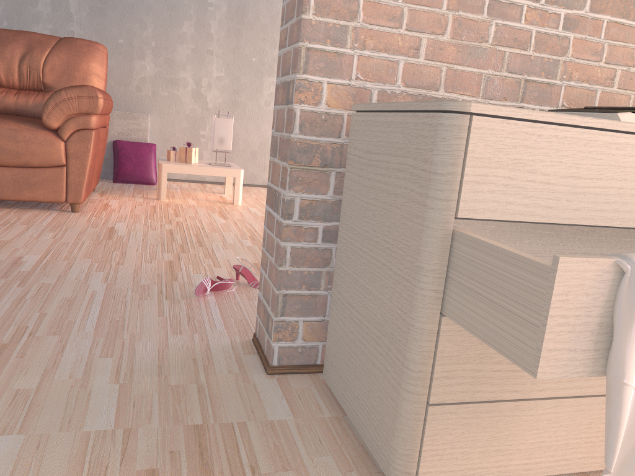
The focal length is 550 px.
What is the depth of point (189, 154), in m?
3.684
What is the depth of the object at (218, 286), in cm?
177.2
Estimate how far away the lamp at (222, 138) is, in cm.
380.7
